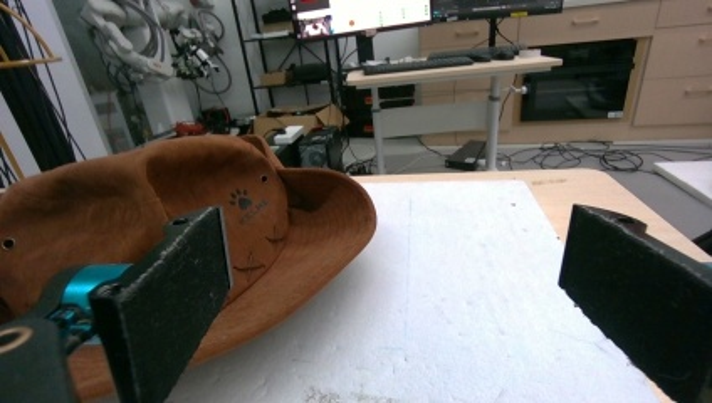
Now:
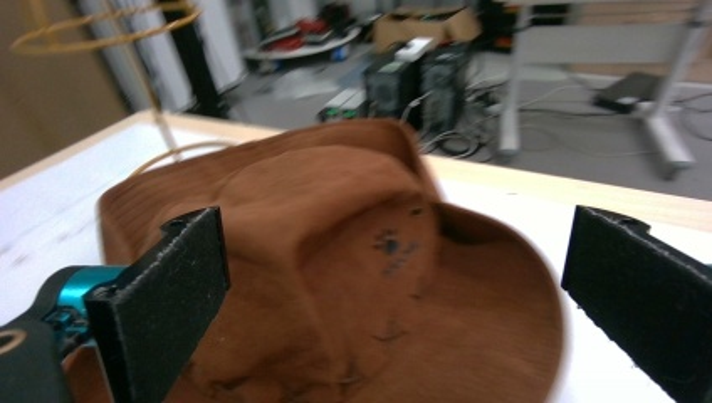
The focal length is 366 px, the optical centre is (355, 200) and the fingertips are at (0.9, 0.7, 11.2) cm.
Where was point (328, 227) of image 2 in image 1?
[176, 160]
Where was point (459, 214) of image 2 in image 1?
[299, 176]
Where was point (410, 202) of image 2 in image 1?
[257, 168]
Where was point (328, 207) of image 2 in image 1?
[175, 145]
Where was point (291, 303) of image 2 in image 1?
[144, 203]
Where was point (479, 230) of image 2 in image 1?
[318, 189]
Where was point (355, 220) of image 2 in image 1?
[208, 176]
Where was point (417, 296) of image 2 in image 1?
[272, 240]
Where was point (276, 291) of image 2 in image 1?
[133, 212]
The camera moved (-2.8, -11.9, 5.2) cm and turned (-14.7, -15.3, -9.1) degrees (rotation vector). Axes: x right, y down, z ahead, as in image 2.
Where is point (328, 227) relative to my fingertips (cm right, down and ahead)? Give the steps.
Same point in image 1: (176, 160)
Lens distortion: small
With the camera's turn undone = (176, 160) rotated by (14.7, 15.3, 9.1) degrees = (293, 47)
Disparity in y = 47 - 227 = -180 px
Pixels from centre = 47 - 200 = -153 px
Depth = (focal length · move down - pixels from centre · move ahead) / disparity = (366 · (-11.9) - (-153) · 5.2) / (-180) = (-4355.4 - (-795.6)) / (-180) = -3559.8 / (-180) = 19.8 cm
Right of the camera = (x - centre x) · depth / focal length = (328 - 355) · 19.8 / 366 = -1.5 cm
Down from the camera = (y - centre y) · depth / focal length = (227 - 200) · 19.8 / 366 = 1.5 cm
Offset = (right, down, depth) - fingertips = (-1.5, 1.5, 19.8) - (0.9, 0.7, 11.2) = (-2.4, 0.8, 8.6) cm
Between the fingers? no
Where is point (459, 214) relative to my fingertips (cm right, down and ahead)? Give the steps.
Same point in image 1: (299, 176)
Lens distortion: small
With the camera's turn undone = (299, 176) rotated by (14.7, 15.3, 9.1) degrees = (410, 77)
Disparity in y = 77 - 214 = -137 px
Pixels from centre = 77 - 200 = -123 px
Depth = (focal length · move down - pixels from centre · move ahead) / disparity = (366 · (-11.9) - (-123) · 5.2) / (-137) = (-4355.4 - (-639.6)) / (-137) = -3715.8 / (-137) = 27.1 cm
Right of the camera = (x - centre x) · depth / focal length = (459 - 355) · 27.1 / 366 = 7.7 cm
Down from the camera = (y - centre y) · depth / focal length = (214 - 200) · 27.1 / 366 = 1.0 cm
Offset = (right, down, depth) - fingertips = (7.7, 1.0, 27.1) - (0.9, 0.7, 11.2) = (6.8, 0.3, 15.9) cm
Between the fingers? no
